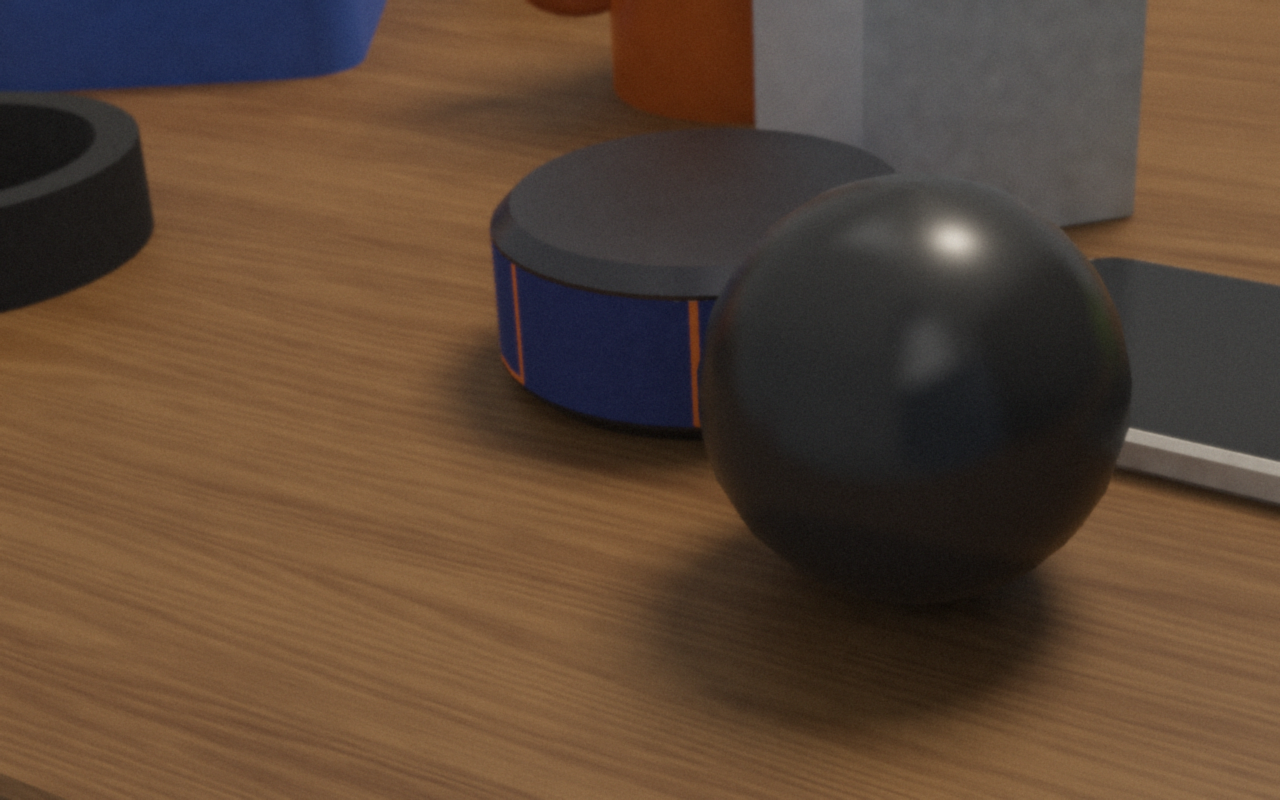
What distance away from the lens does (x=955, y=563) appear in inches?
11.46

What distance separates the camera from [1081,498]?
11.58 inches

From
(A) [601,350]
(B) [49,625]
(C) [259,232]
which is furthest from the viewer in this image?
(C) [259,232]

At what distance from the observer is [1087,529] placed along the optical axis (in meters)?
0.337

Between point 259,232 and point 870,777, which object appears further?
point 259,232

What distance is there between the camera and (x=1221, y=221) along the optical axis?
0.458 meters

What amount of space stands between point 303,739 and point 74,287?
19.4 centimetres

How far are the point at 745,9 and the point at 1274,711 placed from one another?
0.285 meters

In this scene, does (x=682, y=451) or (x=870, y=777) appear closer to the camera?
(x=870, y=777)

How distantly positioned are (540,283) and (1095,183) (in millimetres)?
153

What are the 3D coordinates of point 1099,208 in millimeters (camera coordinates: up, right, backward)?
(44, 105, -459)

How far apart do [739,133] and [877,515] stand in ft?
0.509

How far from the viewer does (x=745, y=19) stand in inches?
20.69

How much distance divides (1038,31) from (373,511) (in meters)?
0.186

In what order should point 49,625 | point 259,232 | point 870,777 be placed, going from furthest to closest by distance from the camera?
1. point 259,232
2. point 49,625
3. point 870,777

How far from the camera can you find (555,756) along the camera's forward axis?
28.7cm

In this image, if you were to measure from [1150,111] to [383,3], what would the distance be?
0.262 metres

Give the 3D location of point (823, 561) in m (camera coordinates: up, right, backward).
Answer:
(-0.024, 0.027, -0.297)

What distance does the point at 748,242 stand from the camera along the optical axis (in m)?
0.366

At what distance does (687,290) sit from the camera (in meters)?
0.356

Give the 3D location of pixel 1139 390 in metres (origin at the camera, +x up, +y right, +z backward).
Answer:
(0.002, 0.091, -0.364)

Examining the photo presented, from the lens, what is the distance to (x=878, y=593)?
11.87 inches

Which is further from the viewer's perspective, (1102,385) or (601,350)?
(601,350)
